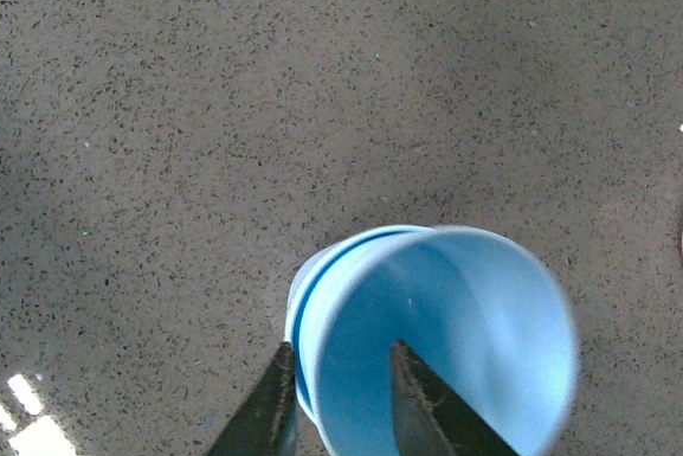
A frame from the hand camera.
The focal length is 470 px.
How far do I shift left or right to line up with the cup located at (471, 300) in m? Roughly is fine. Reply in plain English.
0.05 m to the right, roughly.
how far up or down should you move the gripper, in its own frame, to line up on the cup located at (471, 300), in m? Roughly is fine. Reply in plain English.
Go 0.02 m down.
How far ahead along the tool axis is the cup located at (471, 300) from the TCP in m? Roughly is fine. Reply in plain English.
0.05 m from the fingertips.
